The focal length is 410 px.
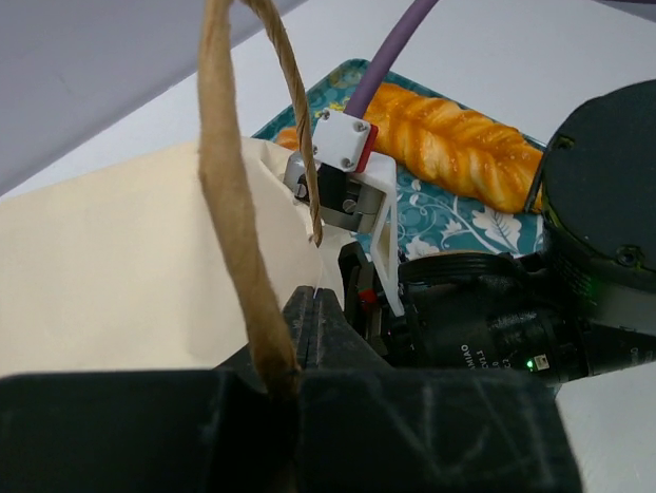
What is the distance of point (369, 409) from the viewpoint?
33 mm

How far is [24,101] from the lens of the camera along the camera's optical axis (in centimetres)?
43.1

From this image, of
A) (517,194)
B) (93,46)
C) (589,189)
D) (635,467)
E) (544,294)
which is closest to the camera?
(589,189)

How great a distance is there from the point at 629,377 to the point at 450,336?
25.1cm

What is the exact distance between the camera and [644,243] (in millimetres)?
100

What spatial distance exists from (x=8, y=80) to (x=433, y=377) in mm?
527

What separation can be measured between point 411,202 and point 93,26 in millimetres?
383

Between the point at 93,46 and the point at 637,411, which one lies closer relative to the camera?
the point at 637,411

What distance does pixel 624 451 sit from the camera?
0.296 meters

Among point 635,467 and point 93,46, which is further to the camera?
point 93,46

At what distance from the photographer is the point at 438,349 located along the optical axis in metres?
0.172

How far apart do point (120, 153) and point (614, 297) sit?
502 millimetres

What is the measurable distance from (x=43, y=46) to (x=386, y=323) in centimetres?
45.7

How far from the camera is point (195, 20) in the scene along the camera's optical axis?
519mm

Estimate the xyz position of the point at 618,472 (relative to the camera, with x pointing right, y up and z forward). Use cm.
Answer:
(20.9, -16.2, 29.0)

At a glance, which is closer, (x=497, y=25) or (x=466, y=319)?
(x=466, y=319)

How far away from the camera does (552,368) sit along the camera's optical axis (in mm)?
165

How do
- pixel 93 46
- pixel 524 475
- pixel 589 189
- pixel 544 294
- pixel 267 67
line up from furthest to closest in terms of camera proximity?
pixel 267 67 → pixel 93 46 → pixel 544 294 → pixel 589 189 → pixel 524 475

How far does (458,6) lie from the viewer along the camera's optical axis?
59.7 cm

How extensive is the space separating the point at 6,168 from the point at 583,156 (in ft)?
1.799

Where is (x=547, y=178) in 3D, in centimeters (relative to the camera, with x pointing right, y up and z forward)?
(6.1, 1.9, 11.4)

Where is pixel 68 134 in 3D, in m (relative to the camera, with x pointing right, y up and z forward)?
(-0.304, 0.131, 0.482)

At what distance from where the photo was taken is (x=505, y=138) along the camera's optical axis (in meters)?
0.407
